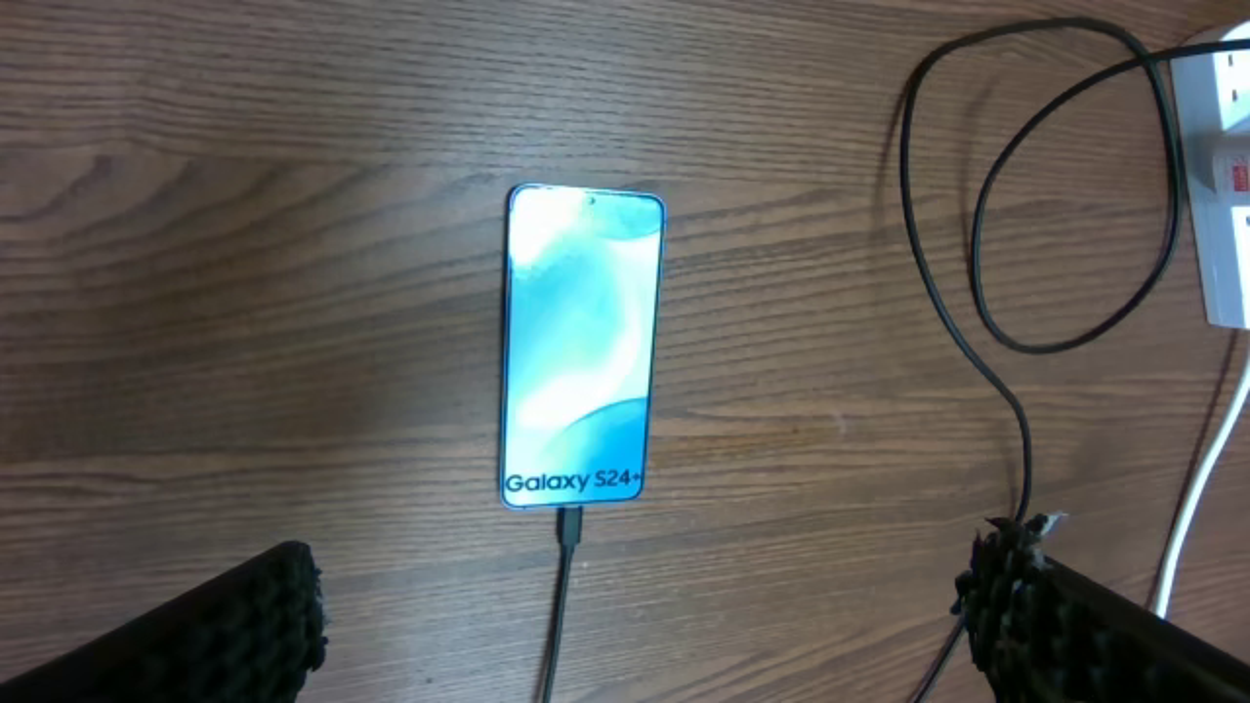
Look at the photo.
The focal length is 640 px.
Estimate the phone near column 583, row 233's real width, not how big it looks in the image.
A: 1.9cm
B: 3.8cm
C: 7.5cm
D: 14.8cm
Answer: C
What's the real length of the phone near column 583, row 233, longest dimension?
A: 15.6cm
B: 32.6cm
C: 142.5cm
D: 68.1cm
Answer: A
Which has more distance from the camera: the phone near column 583, row 233 or the white plug near column 1208, row 77?
A: the white plug
B: the phone
Answer: A
